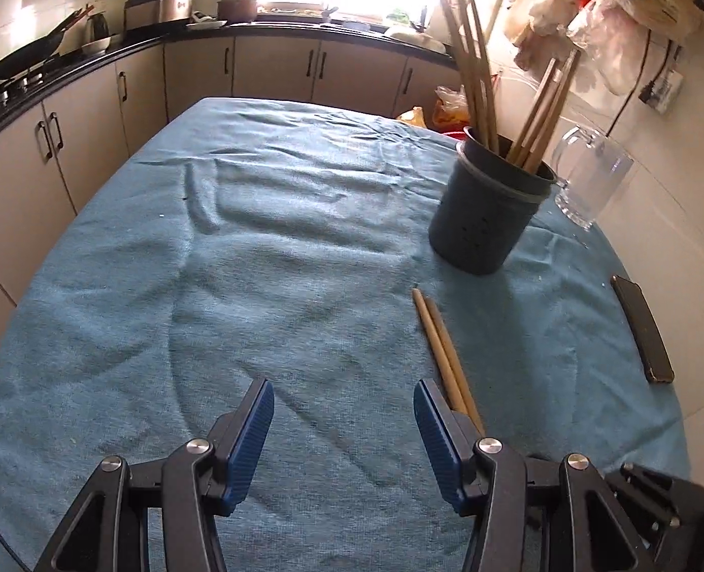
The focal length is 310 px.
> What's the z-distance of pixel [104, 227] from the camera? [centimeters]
19.8
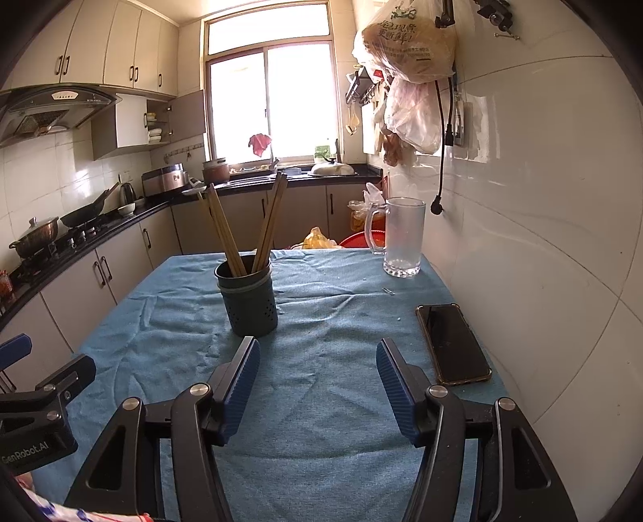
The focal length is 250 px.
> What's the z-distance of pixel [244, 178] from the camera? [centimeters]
184.3
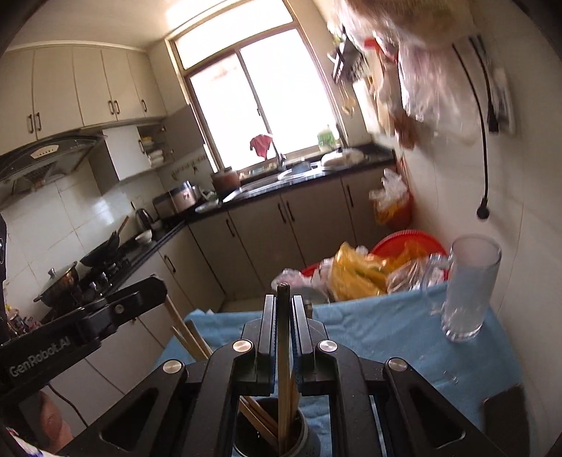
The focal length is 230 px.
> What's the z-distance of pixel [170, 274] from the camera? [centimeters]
127.3
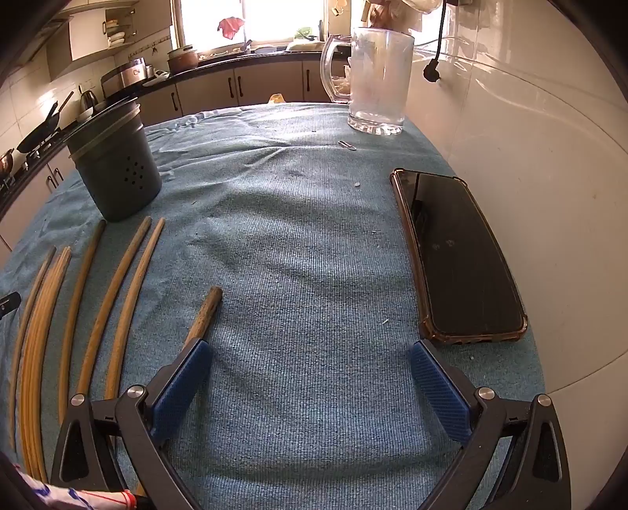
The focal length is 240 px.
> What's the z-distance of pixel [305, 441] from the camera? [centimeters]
8.7
